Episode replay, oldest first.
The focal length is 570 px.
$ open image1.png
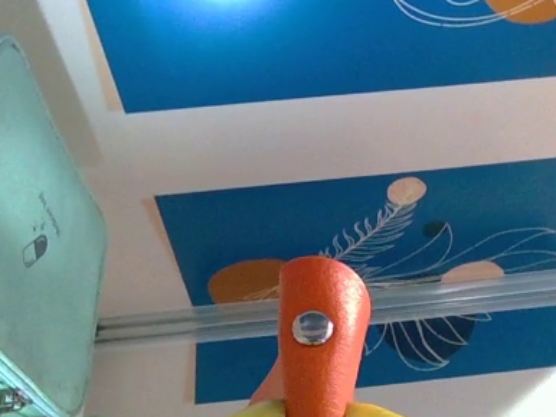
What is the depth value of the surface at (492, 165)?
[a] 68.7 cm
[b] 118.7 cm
a
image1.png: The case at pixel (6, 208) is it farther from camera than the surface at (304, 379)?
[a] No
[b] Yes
b
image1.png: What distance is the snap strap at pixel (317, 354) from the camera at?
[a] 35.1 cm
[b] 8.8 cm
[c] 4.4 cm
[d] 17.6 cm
b
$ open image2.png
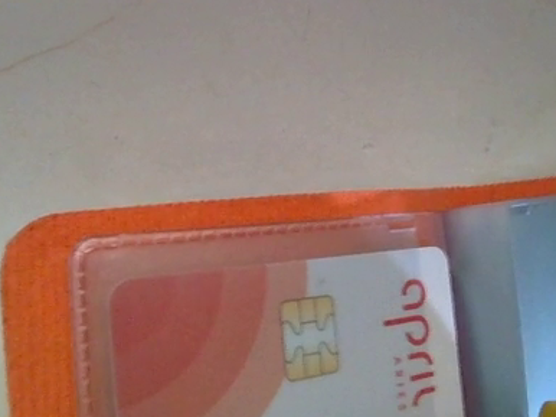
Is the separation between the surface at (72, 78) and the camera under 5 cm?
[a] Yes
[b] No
b
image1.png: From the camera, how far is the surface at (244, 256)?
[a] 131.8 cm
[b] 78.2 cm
b
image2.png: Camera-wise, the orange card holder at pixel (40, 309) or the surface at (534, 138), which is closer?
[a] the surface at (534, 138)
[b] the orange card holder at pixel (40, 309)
b
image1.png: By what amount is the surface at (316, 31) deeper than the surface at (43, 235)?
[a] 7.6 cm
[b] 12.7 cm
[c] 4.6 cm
a
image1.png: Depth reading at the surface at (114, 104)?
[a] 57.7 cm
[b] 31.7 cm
a
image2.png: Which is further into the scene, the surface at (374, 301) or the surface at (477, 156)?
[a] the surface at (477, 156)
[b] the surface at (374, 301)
a
